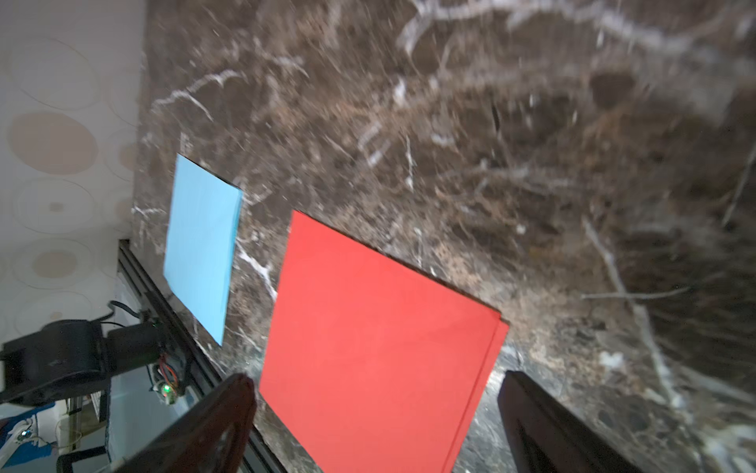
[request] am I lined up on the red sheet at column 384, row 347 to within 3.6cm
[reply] No.
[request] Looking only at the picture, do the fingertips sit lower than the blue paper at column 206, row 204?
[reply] Yes.
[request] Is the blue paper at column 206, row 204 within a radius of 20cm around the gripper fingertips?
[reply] No.
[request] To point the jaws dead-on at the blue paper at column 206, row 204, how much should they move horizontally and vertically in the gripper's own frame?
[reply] 22.7cm left / 3.4cm down.
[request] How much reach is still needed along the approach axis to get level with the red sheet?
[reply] About 7.9cm.
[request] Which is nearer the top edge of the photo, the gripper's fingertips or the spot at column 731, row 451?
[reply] The gripper's fingertips.
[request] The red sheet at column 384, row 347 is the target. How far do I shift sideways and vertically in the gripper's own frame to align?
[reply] 0.5cm right / 6.9cm down.
